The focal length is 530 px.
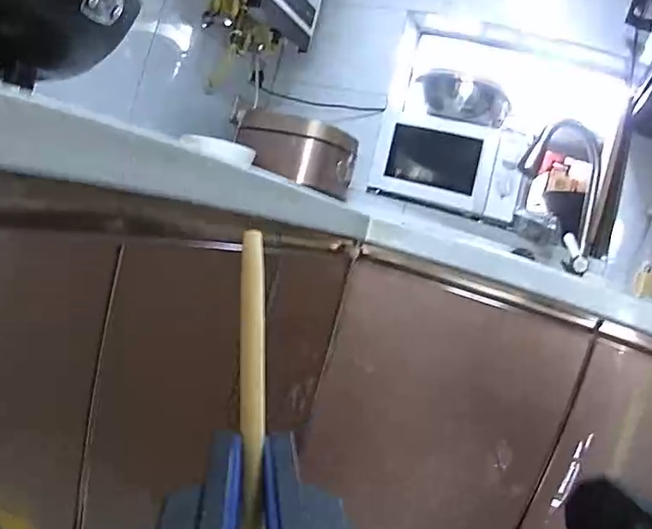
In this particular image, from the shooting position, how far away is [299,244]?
696 millimetres

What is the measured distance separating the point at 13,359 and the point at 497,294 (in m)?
0.745

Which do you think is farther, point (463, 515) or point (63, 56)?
point (463, 515)

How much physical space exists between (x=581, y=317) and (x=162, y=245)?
2.268ft

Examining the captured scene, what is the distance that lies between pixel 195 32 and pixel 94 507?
1.141 metres

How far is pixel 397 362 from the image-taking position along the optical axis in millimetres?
910

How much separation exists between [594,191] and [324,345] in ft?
2.584

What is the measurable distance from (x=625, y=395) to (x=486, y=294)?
304 millimetres

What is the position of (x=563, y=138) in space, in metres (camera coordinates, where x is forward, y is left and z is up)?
(1.275, -0.636, 0.340)

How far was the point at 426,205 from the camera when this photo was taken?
1429 mm

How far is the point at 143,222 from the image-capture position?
0.391m

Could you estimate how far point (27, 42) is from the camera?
450 millimetres

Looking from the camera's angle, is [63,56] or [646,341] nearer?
[63,56]

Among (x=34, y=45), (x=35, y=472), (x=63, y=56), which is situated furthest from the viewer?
(x=63, y=56)

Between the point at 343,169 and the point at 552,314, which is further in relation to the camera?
the point at 343,169

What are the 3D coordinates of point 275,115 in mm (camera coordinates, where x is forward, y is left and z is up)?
(1300, 121, 379)

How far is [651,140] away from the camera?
4.057 feet

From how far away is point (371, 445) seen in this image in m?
0.923

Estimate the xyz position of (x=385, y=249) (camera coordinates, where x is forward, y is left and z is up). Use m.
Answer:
(0.922, -0.106, 0.027)

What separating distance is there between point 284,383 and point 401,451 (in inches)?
11.19

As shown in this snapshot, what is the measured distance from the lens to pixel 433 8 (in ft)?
4.787

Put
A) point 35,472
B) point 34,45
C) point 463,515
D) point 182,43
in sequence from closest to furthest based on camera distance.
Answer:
point 35,472
point 34,45
point 463,515
point 182,43

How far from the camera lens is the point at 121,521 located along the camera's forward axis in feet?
1.504
